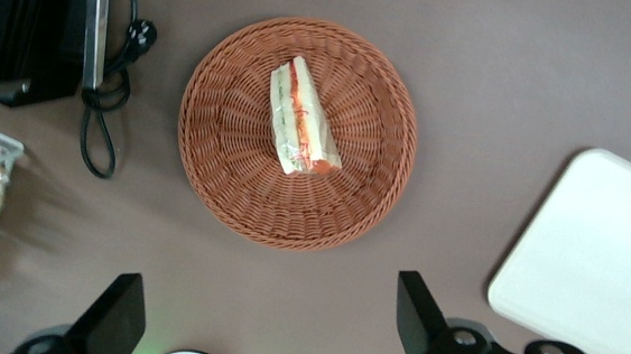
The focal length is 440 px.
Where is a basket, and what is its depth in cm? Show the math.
Position in the image: (223, 185)
Endpoints: (178, 133), (416, 133)
Span in pixels = 416 - 178 = 238 px
Actual span ~ 29.3 cm
Distance from the camera = focal length * actual span / span in pixels = 440 * 29.3 / 238 = 54.2 cm
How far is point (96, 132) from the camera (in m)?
0.606
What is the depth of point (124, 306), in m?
0.130
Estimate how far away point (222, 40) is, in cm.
51.2
